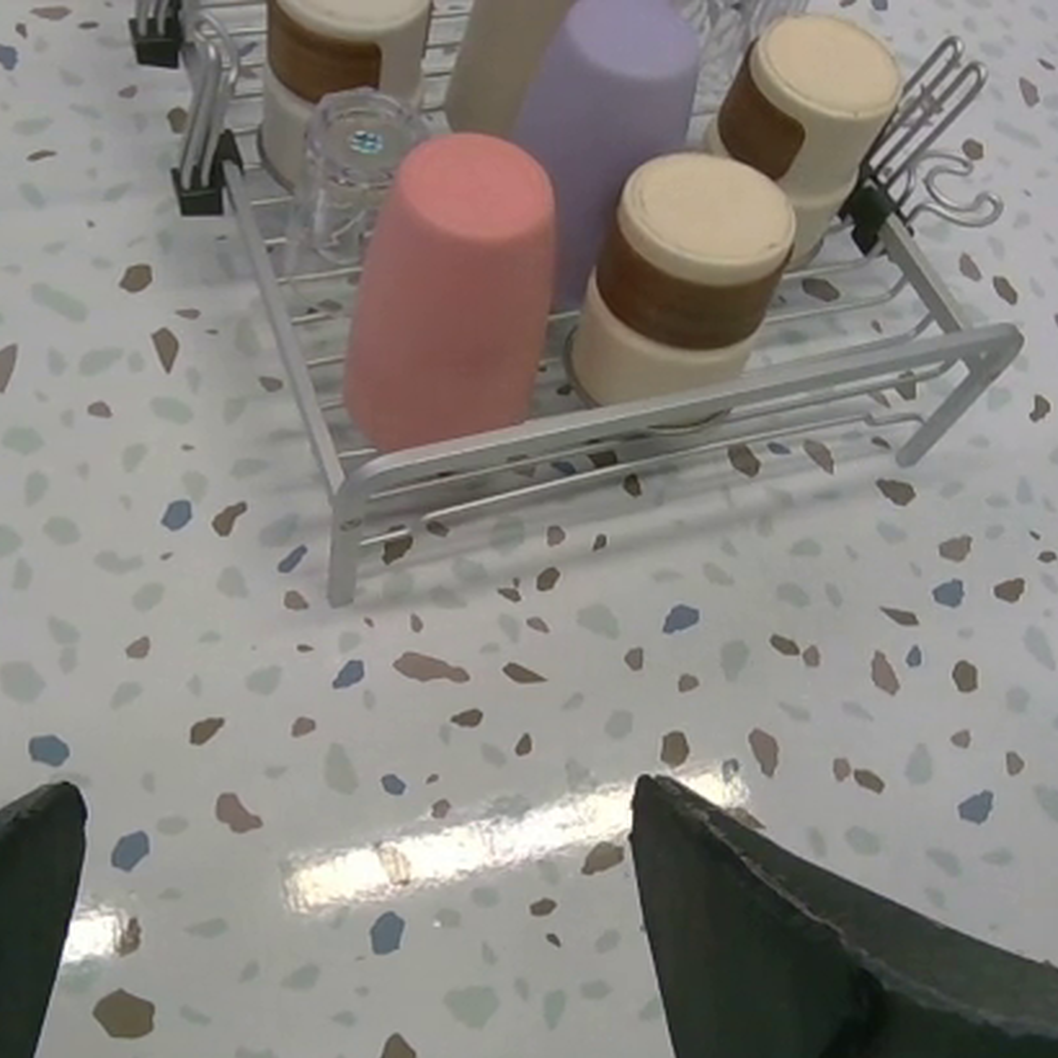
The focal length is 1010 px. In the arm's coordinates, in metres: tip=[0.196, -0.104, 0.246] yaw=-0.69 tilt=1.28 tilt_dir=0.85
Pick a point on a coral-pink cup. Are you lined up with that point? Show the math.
Coral-pink cup: at (460, 259)
Spot straight below the gripper: (321, 975)
Error right in the picture: about 0.034 m
Error up in the picture: about 0.202 m
Picture right, in the arm's axes = (cos(yaw), sin(yaw)) = (cos(-0.69), sin(-0.69)) = (0.771, -0.637)
Picture up, in the arm's axes = (-sin(yaw), cos(yaw)) = (0.637, 0.771)
Move = error right * picture right + error up * picture up = 0.034 * (0.771, -0.637) + 0.202 * (0.637, 0.771) = (0.155, 0.134) m
Goal = tip + move = (0.196, -0.104) + (0.155, 0.134) = (0.351, 0.030) m
Length of the move = sqrt(0.155^2 + 0.134^2) = 0.205 m
Lined up (within 0.02 m)? 0.205 >= 0.02, so no
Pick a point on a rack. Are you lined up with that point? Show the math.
Rack: at (816, 380)
Spot straight below the gripper: (321, 975)
Error right in the picture: about 0.184 m
Error up in the picture: about 0.211 m
Picture right, in the arm's axes = (cos(yaw), sin(yaw)) = (cos(-0.69), sin(-0.69)) = (0.771, -0.637)
Picture up, in the arm's axes = (-sin(yaw), cos(yaw)) = (0.637, 0.771)
Move = error right * picture right + error up * picture up = 0.184 * (0.771, -0.637) + 0.211 * (0.637, 0.771) = (0.276, 0.045) m
Goal = tip + move = (0.196, -0.104) + (0.276, 0.045) = (0.472, -0.059) m
Length of the move = sqrt(0.276^2 + 0.045^2) = 0.280 m
Lined up (within 0.02 m)? 0.280 >= 0.02, so no
